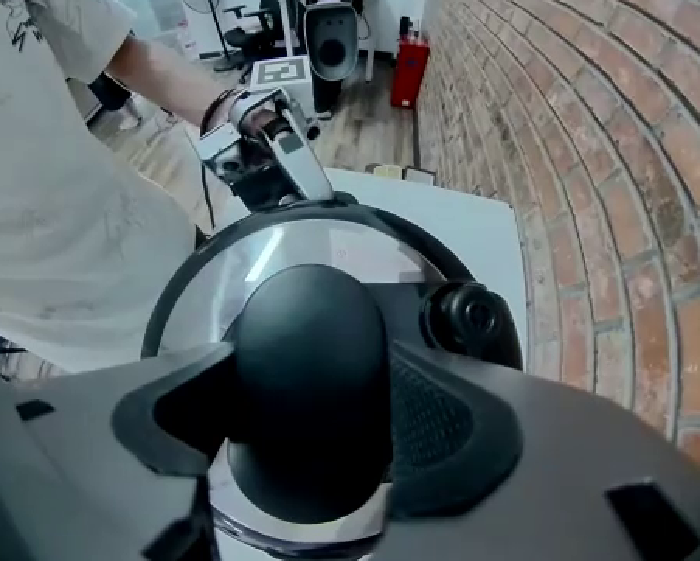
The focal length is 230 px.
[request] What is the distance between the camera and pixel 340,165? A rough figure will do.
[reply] The depth is 1.40 metres.
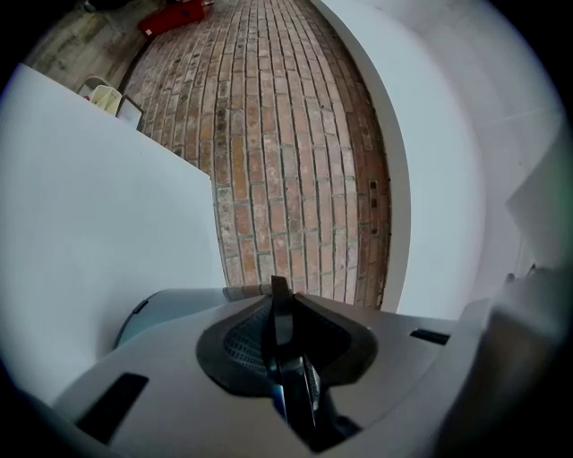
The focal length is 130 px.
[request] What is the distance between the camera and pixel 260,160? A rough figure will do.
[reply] The depth is 0.43 metres.
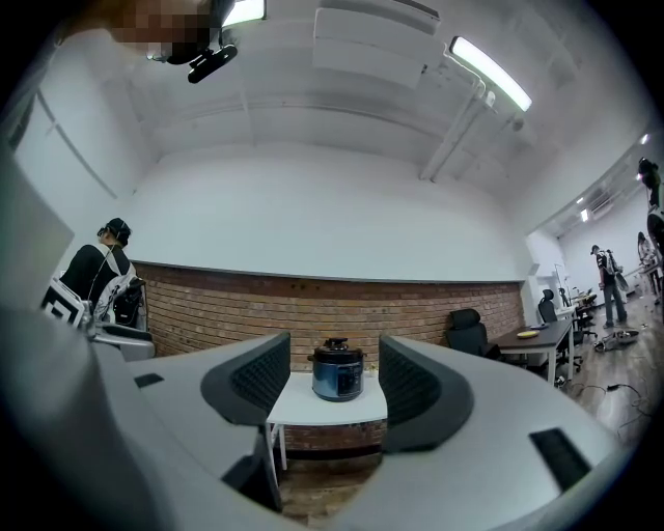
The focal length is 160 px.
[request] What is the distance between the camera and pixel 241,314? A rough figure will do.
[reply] The depth is 1.04 metres.
